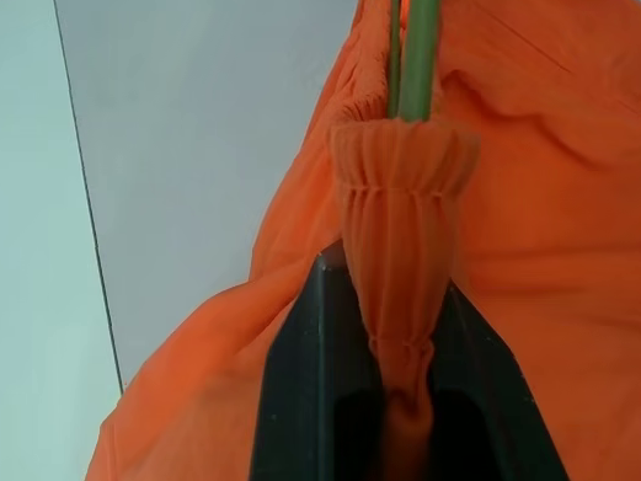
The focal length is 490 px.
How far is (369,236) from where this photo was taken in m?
0.064

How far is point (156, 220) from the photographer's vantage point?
346mm

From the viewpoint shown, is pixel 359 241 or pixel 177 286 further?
pixel 177 286

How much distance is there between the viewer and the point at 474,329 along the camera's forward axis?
0.216ft

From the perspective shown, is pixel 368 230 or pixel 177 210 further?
pixel 177 210

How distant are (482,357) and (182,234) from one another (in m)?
0.298

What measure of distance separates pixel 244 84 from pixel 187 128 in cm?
5.4

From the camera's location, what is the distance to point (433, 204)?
0.063m

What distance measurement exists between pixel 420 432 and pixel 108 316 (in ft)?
1.056

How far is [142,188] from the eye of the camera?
35.6 cm

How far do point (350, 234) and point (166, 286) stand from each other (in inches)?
11.39

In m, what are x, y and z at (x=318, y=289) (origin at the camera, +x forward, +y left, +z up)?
(0.069, 0.000, -0.007)

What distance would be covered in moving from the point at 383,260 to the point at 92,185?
364mm

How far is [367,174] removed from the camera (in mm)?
64

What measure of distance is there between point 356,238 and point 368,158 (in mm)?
11

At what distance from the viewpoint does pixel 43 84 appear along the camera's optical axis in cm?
42.3

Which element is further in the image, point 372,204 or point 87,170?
point 87,170

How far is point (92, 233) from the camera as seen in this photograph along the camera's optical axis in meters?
0.364

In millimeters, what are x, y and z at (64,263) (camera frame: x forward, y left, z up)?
(367, 193, -18)

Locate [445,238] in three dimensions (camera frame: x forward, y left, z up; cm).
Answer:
(6.3, -1.6, 0.0)

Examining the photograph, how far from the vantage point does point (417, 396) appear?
6.3cm
